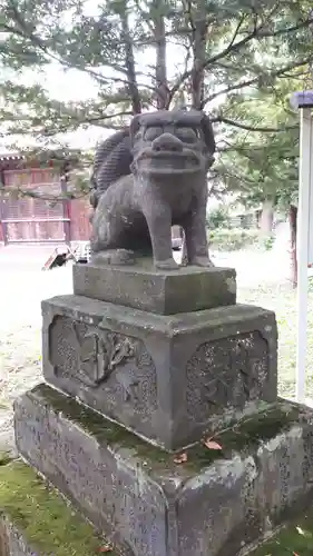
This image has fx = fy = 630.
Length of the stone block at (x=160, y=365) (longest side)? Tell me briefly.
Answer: 96 cm.
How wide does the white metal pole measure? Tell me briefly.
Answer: 7 cm
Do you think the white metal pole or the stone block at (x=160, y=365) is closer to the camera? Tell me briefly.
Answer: The stone block, it seems.
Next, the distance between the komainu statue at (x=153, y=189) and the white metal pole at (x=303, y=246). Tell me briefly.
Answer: Around 158 cm.
